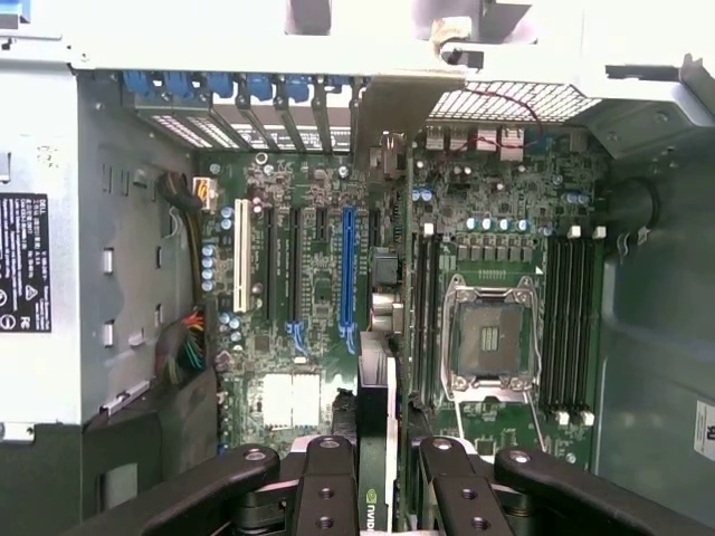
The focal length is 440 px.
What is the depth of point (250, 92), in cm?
22.7
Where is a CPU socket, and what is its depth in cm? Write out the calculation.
Location: (489, 351)
Edges: (488, 397), (492, 287)
Span in the image = √((492 - 488)² + (397 - 287)²) = 110 px
Physical span ≈ 8.7 cm
Depth = focal length · physical span / span in the image = 440 · 8.7 / 110 = 34.8 cm
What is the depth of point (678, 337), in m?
0.270
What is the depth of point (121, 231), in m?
0.239
